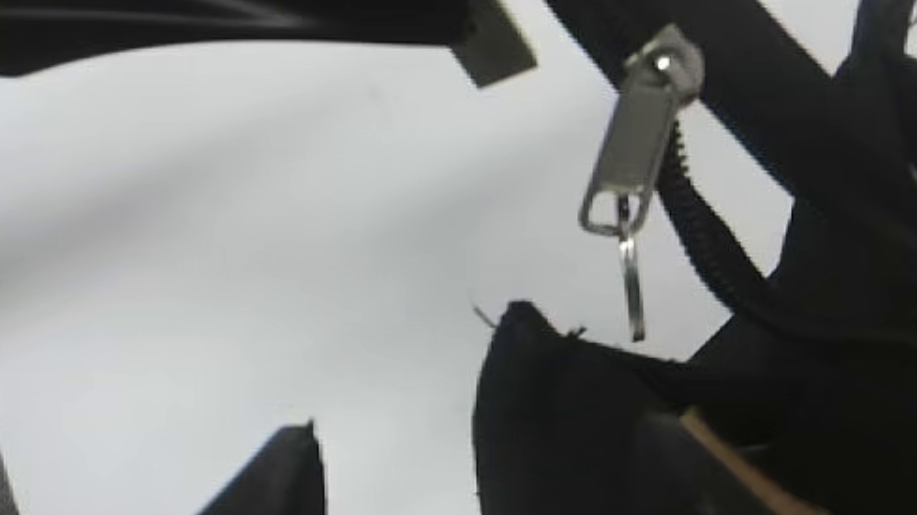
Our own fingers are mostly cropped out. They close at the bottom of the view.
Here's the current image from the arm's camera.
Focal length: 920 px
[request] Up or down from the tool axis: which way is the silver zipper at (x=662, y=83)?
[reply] Up.
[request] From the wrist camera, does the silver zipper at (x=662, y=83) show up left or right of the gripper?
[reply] Right.
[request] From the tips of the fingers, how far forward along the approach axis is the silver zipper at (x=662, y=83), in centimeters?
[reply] 1.3 centimeters.
